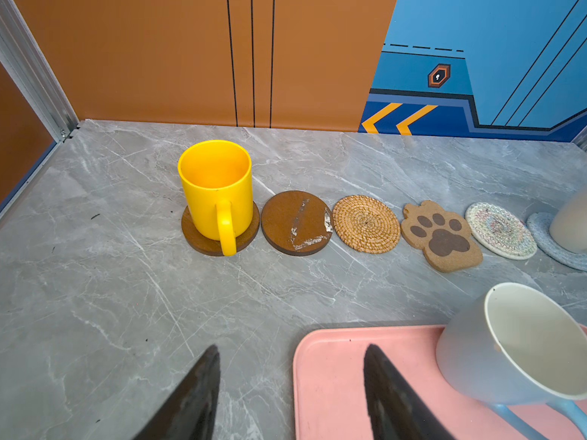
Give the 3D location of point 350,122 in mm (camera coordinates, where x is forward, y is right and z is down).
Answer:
(570, 127, -207)

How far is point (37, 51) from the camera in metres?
0.423

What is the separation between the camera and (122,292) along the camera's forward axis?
0.300 meters

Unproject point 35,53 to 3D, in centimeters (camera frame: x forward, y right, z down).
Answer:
(42.3, -43.6, -26.4)

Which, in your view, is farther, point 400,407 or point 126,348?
point 126,348

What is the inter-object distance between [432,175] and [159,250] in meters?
0.487

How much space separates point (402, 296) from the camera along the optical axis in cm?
33.2

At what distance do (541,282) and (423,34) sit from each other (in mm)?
424

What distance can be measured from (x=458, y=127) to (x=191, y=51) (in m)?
0.599

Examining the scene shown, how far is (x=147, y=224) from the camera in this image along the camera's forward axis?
0.361 metres

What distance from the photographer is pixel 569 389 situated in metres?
0.196

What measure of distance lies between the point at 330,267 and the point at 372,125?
14.81 inches

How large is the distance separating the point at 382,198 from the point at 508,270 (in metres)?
0.201

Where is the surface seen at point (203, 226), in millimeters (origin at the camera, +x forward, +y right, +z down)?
(311, -110, 7)

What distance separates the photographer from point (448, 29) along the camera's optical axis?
17.80 inches

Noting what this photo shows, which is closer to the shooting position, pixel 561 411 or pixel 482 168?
pixel 561 411

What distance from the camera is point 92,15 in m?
0.400

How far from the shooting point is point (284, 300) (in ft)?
1.029

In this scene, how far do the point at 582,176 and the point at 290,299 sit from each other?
26.61 inches

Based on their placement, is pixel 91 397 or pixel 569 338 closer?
pixel 569 338

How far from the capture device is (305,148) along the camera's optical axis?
503 mm

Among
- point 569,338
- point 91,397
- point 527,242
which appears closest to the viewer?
point 569,338

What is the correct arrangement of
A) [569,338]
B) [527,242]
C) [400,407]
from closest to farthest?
[400,407] → [569,338] → [527,242]
